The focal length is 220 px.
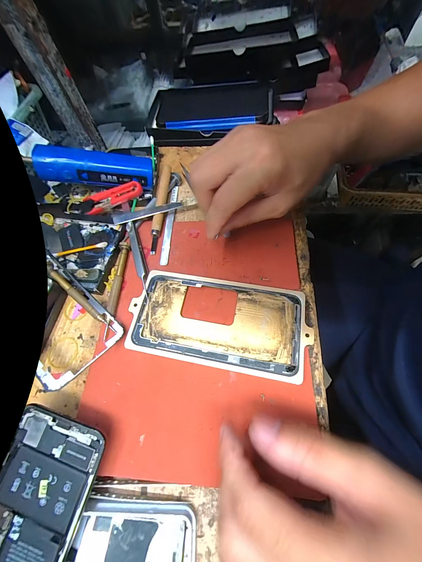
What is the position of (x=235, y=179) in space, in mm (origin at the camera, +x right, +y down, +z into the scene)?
(19, -80, 173)

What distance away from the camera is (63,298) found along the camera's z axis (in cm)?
24.0

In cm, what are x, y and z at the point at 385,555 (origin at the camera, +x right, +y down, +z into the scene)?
(7.4, 11.6, 9.3)

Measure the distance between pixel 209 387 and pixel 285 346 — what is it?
79mm

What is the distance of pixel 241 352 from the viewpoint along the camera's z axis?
0.204 meters

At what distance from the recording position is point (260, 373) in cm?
19.1

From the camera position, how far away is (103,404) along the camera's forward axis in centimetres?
19.6

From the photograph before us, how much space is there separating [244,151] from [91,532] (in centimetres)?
30.0

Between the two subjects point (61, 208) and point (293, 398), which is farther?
point (61, 208)

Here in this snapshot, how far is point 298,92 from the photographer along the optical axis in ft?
1.252

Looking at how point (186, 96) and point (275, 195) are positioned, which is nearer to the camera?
point (275, 195)

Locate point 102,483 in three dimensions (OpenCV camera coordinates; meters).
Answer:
(-0.084, 0.157, 0.171)

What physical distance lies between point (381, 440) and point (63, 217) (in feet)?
1.713

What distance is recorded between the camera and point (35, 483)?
158mm

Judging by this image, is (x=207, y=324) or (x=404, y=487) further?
(x=207, y=324)

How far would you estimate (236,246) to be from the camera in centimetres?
25.7

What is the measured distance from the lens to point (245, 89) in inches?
14.07

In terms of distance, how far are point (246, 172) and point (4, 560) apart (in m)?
0.317

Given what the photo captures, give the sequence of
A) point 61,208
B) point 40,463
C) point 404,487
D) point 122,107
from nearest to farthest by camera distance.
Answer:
point 404,487 → point 40,463 → point 61,208 → point 122,107

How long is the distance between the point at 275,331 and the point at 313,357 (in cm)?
4.1

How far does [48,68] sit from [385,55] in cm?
54.8

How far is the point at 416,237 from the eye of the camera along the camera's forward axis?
1.920ft

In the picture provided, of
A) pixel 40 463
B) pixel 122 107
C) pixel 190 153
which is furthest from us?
pixel 122 107
